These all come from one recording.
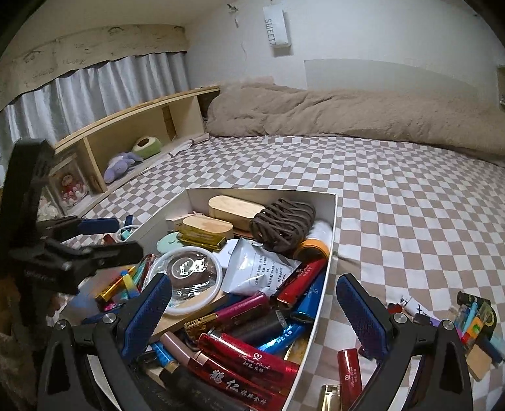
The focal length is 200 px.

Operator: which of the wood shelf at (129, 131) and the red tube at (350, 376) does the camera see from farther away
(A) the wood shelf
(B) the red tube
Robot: A
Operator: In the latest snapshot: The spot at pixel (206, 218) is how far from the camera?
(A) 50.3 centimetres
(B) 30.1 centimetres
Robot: B
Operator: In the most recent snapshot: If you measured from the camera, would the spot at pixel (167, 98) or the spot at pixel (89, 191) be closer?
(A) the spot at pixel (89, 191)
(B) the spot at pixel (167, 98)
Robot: A
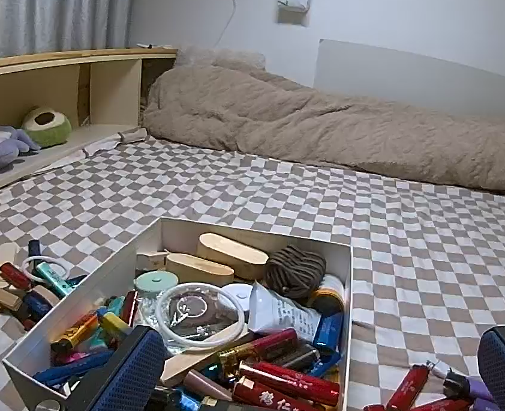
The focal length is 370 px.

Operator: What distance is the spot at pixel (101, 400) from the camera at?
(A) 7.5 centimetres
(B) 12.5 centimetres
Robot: A
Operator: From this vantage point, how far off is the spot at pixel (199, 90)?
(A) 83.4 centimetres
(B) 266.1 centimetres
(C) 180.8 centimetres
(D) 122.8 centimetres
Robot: D
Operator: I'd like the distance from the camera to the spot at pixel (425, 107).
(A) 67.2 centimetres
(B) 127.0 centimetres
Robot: B
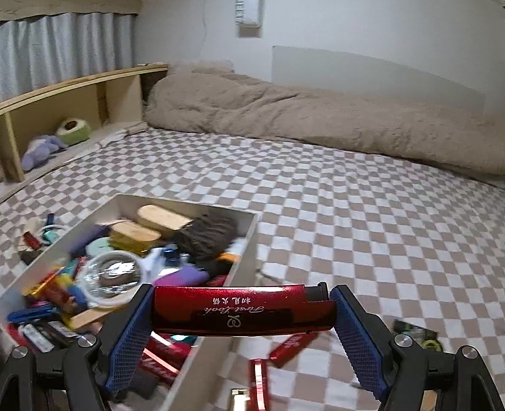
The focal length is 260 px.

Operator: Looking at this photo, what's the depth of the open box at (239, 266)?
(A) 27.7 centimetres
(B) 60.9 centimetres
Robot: A
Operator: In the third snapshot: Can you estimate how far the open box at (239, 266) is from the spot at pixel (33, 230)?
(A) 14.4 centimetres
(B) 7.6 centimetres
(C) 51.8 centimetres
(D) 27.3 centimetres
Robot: C
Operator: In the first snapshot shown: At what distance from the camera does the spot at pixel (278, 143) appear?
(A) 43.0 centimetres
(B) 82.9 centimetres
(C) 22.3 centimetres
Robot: B
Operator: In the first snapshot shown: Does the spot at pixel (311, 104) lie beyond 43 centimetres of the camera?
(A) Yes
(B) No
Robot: A
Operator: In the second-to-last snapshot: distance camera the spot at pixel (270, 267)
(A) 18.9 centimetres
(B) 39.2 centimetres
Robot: B
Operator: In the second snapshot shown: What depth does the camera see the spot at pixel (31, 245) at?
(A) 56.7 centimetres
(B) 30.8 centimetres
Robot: A
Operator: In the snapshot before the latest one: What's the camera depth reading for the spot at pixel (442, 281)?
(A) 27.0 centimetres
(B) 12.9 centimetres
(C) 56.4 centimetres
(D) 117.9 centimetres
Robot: C
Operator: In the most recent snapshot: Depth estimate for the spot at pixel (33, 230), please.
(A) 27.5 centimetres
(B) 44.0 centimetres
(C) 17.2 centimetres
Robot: B
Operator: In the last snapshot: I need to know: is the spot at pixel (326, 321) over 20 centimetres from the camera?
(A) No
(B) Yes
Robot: A
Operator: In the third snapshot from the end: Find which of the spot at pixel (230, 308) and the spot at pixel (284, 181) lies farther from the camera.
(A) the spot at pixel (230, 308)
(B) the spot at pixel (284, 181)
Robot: B
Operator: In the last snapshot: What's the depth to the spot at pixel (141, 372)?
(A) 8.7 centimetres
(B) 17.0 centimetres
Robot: B
